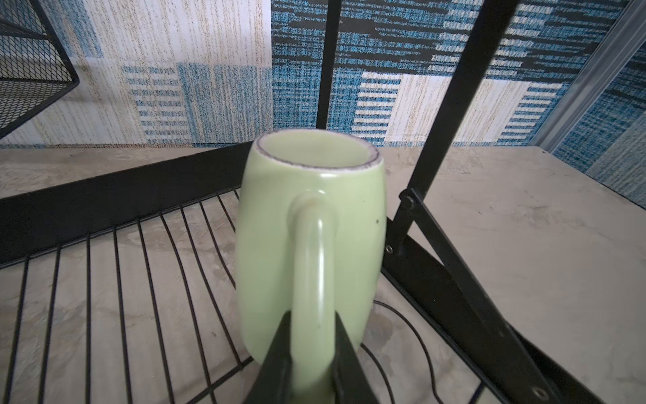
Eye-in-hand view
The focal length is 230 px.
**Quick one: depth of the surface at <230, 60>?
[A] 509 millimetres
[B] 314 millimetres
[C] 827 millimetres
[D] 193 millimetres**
B

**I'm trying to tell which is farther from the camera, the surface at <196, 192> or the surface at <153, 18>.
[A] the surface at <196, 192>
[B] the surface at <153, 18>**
B

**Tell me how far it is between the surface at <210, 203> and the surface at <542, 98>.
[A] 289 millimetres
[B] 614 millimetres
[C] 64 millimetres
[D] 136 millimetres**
B

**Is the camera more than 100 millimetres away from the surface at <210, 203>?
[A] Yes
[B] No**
A

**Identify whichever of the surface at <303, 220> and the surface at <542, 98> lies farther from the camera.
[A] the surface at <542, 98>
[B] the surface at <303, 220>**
A

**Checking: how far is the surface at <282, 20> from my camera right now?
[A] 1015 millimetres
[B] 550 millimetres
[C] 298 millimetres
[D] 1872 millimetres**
C

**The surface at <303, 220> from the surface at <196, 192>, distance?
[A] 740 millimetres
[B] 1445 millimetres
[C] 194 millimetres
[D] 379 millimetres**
C

